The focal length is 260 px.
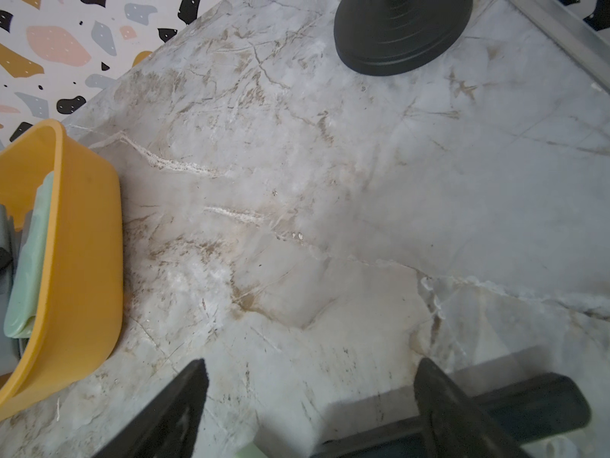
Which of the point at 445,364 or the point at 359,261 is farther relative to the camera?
the point at 359,261

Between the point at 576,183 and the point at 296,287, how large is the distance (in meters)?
0.184

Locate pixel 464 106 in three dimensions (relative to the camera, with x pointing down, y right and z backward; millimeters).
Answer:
(-83, 116, -182)

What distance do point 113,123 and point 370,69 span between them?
34.7 cm

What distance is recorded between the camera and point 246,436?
0.572 ft

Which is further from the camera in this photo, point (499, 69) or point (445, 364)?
point (499, 69)

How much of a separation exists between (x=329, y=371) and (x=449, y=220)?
0.121 metres

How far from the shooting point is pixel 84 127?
38.3 cm

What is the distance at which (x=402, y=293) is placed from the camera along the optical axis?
0.536 ft

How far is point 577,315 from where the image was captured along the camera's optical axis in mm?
129

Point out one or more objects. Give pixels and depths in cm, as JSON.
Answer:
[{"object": "table", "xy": [347, 198], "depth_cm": 19.7}]

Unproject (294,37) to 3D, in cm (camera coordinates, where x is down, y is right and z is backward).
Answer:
(-18.9, -1.1, -27.1)

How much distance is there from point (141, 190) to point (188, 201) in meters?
0.076

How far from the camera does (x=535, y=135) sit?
16.0 cm

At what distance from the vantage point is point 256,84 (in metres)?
0.272

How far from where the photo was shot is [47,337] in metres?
0.176

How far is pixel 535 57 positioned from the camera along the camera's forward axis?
173 mm

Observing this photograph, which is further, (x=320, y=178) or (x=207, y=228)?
(x=207, y=228)
